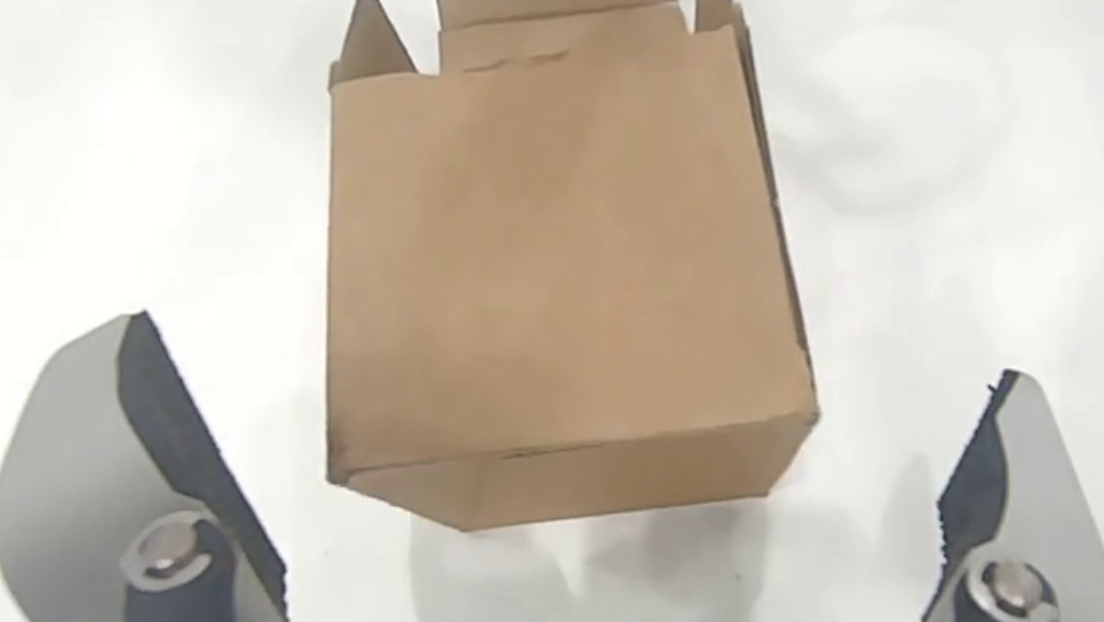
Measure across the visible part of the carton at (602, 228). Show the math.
Physical span ≈ 8.1 cm
Opposite edges: (328, 260), (778, 208)
Span in the image = √((778 − 328)² + (260 − 208)²) = 453 px
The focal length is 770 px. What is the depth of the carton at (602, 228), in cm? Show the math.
Depth = focal length × physical span / span in the image = 770 × 8.1 / 453 = 13.8 cm
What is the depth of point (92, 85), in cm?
26.5
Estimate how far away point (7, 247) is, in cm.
24.6
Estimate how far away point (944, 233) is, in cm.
21.6
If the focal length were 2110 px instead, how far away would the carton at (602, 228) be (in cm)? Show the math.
Depth = focal length × physical span / span in the image = 2110 × 8.1 / 453 = 37.7 cm
